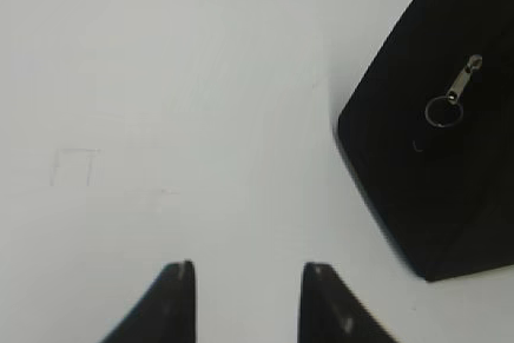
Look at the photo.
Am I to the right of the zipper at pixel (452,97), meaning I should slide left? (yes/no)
No
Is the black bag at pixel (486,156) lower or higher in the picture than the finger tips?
Higher
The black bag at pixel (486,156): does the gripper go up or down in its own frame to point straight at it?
Down
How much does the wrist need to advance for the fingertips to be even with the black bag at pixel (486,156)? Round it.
21 cm
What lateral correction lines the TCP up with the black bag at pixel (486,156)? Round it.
Right: 14 cm
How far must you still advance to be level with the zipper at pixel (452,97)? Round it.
24 cm
